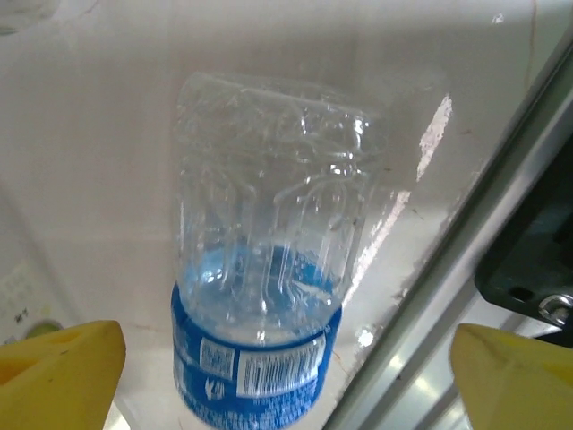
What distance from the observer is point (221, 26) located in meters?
0.125

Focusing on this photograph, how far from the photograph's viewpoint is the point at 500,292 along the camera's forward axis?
16.0 centimetres

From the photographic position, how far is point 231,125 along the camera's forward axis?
14.0 centimetres

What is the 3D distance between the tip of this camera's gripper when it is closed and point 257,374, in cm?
2.5

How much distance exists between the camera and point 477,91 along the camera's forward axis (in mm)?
127

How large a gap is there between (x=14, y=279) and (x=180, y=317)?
10.9 centimetres

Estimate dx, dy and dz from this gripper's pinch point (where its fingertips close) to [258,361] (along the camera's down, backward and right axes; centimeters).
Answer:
(1.2, -1.5, -1.0)

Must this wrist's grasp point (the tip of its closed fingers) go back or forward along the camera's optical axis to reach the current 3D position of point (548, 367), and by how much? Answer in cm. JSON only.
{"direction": "back", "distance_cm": 2.5}

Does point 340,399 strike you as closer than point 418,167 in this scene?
No

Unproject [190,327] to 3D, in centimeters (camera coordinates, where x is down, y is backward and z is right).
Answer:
(3.6, -11.3, -3.1)

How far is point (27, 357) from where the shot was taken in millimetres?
72

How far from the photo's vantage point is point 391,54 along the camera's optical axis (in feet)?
0.407

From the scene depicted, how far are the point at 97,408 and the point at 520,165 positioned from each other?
6.37 inches

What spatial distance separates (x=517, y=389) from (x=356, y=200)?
9.1 centimetres

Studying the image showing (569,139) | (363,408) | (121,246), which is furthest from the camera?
(363,408)

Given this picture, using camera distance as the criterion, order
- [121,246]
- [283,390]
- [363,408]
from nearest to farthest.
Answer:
[283,390], [121,246], [363,408]

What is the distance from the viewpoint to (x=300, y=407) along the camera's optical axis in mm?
125

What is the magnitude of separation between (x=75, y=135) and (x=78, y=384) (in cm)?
10.9

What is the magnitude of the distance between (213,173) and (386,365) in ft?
0.448

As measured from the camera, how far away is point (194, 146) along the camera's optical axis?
14.4 centimetres

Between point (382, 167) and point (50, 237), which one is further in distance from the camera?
point (50, 237)

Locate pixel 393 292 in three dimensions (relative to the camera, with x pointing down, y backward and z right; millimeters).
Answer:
(37, -168, 52)

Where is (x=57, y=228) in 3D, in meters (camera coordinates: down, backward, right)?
(0.007, -0.168, -0.109)

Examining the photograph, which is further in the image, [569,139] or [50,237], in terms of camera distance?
[50,237]

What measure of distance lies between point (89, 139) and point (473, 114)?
15.3cm

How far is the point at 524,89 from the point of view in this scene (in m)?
0.125

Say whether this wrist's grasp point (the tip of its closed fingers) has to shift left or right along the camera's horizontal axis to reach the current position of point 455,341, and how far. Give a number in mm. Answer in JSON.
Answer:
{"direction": "right", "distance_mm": 45}
